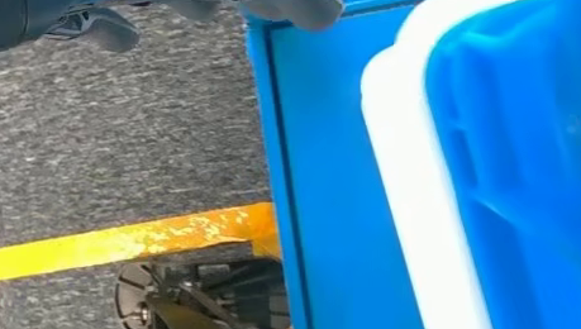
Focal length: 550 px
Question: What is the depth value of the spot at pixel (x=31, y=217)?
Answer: 39.8 centimetres.

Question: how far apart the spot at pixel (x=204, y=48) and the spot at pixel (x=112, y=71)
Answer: 7.1 centimetres.

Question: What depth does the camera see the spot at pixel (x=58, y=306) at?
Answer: 40.3 centimetres.

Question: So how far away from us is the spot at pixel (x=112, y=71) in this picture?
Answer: 39.1 centimetres.

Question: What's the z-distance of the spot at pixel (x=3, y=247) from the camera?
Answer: 39.8 centimetres.

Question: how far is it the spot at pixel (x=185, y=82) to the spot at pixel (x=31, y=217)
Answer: 15.9 centimetres.

